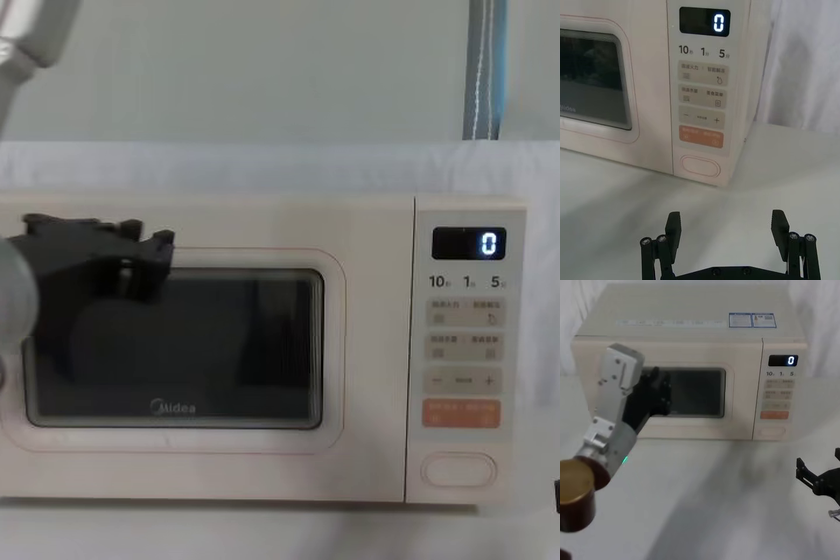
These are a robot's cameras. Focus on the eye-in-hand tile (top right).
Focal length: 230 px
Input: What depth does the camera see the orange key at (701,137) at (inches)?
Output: 11.5 inches.
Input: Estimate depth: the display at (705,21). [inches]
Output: 8.9 inches.
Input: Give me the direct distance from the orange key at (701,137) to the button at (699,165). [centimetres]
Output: 4.5 centimetres.
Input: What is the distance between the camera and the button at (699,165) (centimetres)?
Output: 31.5 centimetres.
